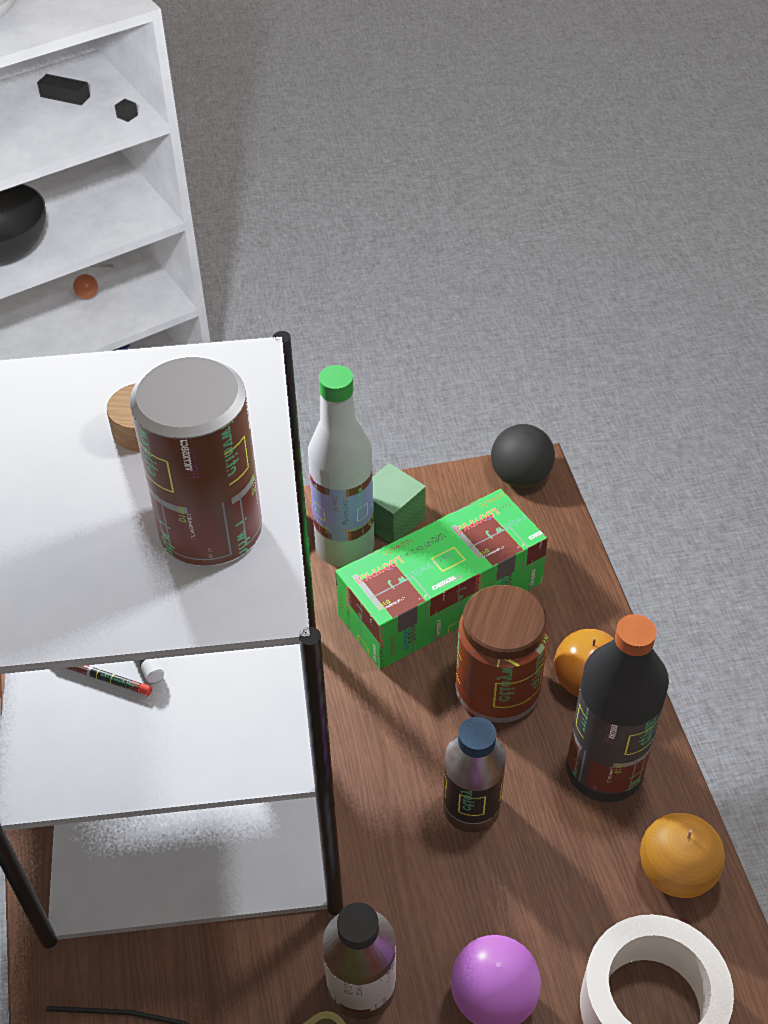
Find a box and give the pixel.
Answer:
(437, 576)

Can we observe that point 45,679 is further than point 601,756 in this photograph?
No

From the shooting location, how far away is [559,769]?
3.727 ft

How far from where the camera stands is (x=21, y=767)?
923mm

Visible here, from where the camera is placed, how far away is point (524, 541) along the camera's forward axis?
121.7 cm

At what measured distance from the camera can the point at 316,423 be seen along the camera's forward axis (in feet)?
7.51

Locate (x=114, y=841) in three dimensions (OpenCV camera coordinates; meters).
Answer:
(-0.228, 0.279, 1.087)

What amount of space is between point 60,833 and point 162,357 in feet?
1.42

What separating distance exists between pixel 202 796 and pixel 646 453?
148.0 cm

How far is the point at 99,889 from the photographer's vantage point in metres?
1.06

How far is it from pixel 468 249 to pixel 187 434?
1984mm

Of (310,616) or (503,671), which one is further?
(310,616)

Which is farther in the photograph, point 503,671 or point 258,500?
point 503,671

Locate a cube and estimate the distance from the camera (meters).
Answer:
(396, 503), 1.279 meters

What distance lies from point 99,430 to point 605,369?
162.2cm

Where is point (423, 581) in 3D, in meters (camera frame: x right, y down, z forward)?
(0.036, 0.064, 1.187)

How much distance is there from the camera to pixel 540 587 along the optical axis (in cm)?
127.0

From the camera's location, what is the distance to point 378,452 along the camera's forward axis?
88.22 inches

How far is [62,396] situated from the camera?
90.6cm
